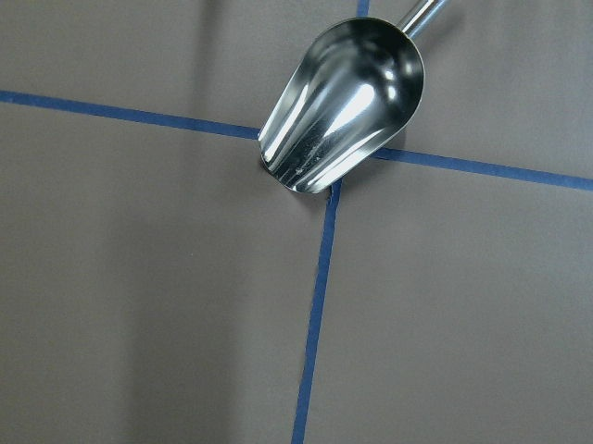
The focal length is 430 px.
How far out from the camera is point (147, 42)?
36.9cm

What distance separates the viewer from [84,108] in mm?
366

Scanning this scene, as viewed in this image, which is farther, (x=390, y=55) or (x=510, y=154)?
(x=510, y=154)

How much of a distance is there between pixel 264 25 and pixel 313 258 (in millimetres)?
207

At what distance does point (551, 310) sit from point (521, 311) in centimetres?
2.7

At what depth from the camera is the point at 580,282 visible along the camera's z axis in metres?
0.374

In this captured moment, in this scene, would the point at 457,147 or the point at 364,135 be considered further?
the point at 457,147

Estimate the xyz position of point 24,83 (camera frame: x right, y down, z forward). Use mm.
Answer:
(-234, -117, 365)

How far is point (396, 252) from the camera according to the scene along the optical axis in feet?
1.218

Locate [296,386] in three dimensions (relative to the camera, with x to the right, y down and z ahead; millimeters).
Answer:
(-1, 142, 366)

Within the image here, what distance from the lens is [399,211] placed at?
372 millimetres

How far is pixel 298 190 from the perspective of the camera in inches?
14.15

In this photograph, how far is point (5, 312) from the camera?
361mm

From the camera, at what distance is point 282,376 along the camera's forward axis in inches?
14.42

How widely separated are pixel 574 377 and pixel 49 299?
45.8 cm

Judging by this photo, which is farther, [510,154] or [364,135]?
[510,154]

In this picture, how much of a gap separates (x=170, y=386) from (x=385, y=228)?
22.9 cm

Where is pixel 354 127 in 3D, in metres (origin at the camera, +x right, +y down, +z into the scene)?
(0.046, -0.076, 0.350)

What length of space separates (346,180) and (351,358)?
6.04 inches

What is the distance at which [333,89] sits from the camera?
349mm

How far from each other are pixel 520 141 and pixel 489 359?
0.632 feet
